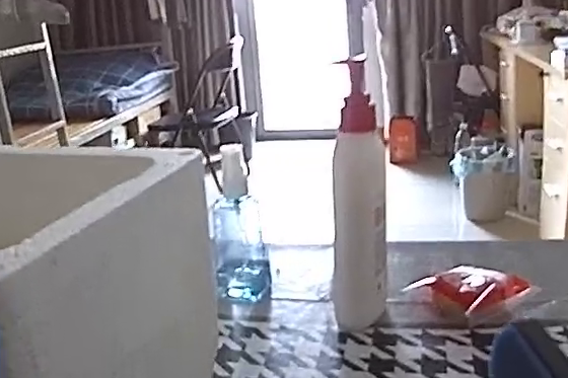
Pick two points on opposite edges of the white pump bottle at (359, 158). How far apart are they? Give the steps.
Real size ≈ 19.9 cm
Opposite edges: (359, 58), (359, 330)
Size in the image = 330 - 58 = 272 px
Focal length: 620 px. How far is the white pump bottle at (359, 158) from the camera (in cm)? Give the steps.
Distance from the camera = focal length × real size / size in the image = 620 × 19.9 / 272 = 45.4 cm
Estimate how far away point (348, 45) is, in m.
3.96
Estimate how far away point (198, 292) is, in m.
0.34
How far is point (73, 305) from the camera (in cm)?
23.3
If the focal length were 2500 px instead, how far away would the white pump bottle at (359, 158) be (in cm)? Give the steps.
Distance from the camera = focal length × real size / size in the image = 2500 × 19.9 / 272 = 182.9 cm
